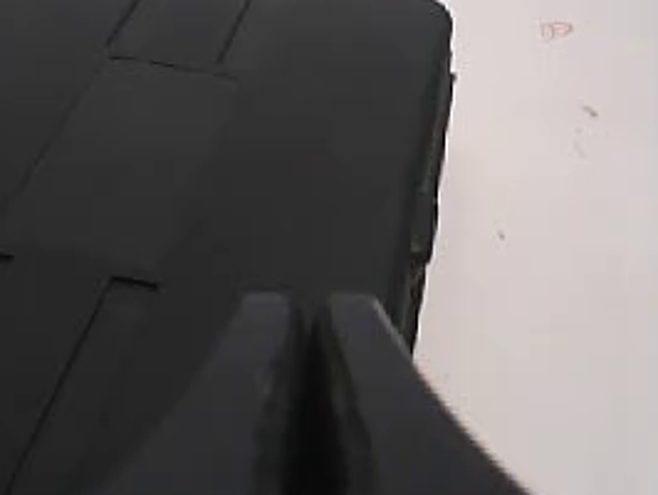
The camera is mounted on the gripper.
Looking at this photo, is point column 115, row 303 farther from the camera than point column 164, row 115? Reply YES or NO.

NO.

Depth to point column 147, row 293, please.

About 12 inches.

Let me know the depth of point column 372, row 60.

About 16 inches.

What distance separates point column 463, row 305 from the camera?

About 16 inches.

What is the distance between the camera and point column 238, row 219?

About 13 inches.

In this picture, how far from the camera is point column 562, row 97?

About 20 inches.

